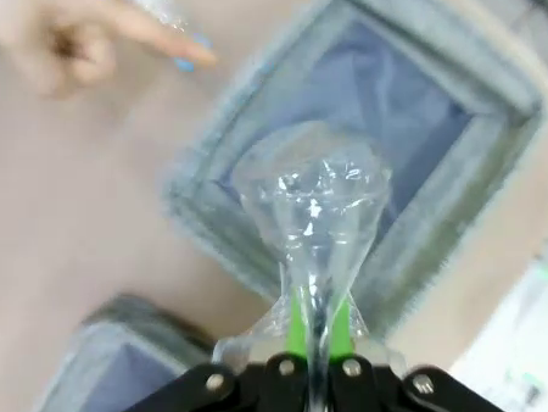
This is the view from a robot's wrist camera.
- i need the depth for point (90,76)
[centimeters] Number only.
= 26.1
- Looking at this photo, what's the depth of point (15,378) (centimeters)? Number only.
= 40.0
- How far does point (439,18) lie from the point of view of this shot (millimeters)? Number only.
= 347
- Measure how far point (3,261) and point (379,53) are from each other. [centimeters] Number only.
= 43.6
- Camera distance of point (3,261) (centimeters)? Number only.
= 39.8
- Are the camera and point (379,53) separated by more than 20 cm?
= Yes.
